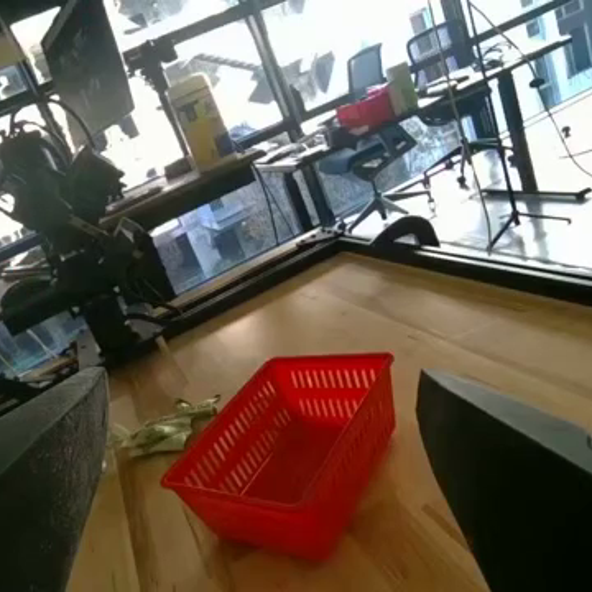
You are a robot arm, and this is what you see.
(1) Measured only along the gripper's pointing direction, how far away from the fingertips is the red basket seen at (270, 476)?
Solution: 226 mm
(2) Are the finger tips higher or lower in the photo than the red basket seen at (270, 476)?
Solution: higher
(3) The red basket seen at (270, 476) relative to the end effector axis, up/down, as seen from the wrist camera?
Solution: down: 205 mm
